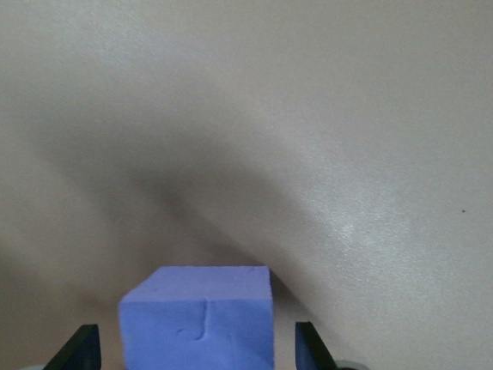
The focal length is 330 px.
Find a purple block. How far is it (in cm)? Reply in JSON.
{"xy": [197, 324], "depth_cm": 12.5}
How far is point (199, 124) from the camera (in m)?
0.18
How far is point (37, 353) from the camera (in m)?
0.20
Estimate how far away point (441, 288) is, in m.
0.17
